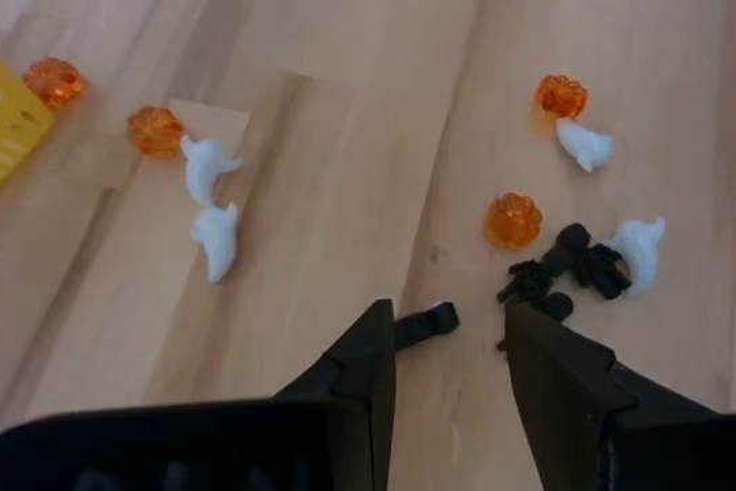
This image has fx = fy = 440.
<question>Looking at the fingertips, which is closer: the yellow bin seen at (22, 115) or the small white ghost seen at (213, 232)?</question>
<answer>small white ghost</answer>
